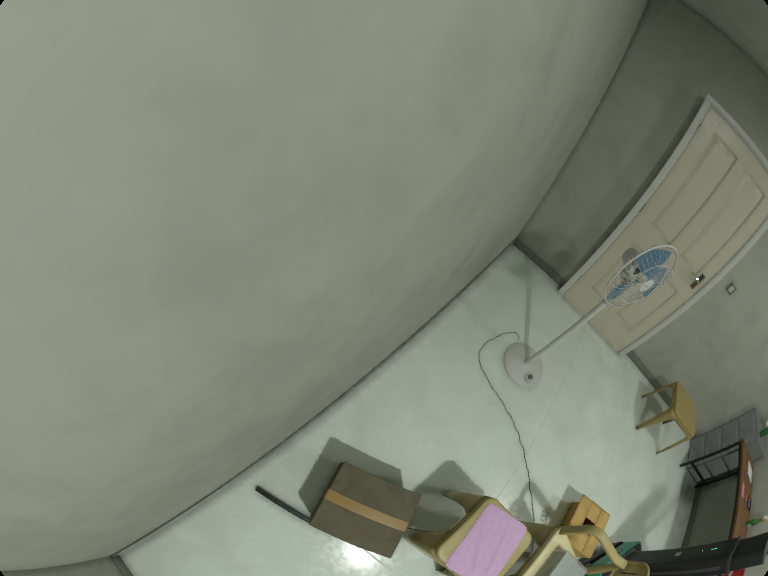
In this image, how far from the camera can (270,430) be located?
0.823 m

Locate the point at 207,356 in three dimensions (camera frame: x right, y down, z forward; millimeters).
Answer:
(-235, 91, 325)

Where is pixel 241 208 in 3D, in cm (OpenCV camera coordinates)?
(-12.6, -7.0, 22.6)

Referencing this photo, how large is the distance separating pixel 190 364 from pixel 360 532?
0.957 m

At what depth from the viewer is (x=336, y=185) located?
0.300 metres

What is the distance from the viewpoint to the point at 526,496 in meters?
1.167

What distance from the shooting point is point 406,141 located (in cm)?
33.0

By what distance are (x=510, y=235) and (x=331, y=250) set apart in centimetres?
186.1

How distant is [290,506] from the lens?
3.218ft

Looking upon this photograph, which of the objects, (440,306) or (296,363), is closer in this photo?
(296,363)

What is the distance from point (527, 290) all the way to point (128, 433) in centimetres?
241.0

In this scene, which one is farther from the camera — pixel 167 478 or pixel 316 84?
pixel 167 478

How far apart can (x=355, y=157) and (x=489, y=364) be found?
5.368 feet

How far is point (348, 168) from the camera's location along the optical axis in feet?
0.964

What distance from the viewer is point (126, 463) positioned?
293mm

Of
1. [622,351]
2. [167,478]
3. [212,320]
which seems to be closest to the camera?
[212,320]

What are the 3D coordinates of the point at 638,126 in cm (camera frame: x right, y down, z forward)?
(171.1, -108.6, 116.7)

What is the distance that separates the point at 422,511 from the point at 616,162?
8.090 feet

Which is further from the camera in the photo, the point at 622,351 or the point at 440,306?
the point at 622,351

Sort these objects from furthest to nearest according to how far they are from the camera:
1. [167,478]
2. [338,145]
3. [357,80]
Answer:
1. [167,478]
2. [338,145]
3. [357,80]

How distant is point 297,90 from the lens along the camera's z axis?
18.0 cm

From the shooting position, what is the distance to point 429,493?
1137 millimetres

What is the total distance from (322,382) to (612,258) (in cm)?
216.9
